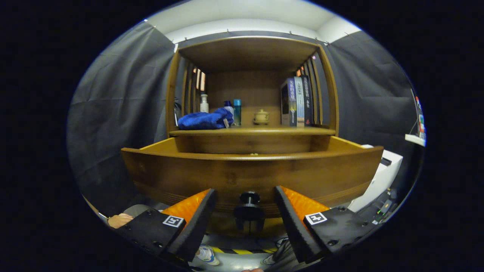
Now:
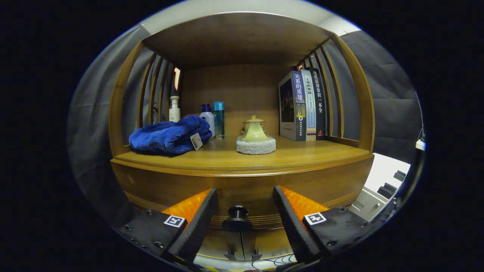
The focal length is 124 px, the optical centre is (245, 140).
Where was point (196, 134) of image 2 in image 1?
[225, 119]
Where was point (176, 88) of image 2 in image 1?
[202, 87]
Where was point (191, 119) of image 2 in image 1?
[221, 110]
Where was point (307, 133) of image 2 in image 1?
[297, 121]
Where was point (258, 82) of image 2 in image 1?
[266, 85]
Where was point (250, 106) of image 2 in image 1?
[260, 102]
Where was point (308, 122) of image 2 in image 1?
[298, 114]
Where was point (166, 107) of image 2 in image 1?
[196, 102]
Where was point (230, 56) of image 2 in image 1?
[245, 65]
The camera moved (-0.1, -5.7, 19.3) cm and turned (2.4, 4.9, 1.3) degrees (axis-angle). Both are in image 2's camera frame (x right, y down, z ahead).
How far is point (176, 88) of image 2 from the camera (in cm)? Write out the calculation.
Match in image 1: (202, 87)
Lens distortion: too large to triangulate
Depth ≈ 45.1 cm
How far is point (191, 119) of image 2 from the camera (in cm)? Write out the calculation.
Match in image 1: (221, 110)
Lens distortion: too large to triangulate
Depth ≈ 28.5 cm
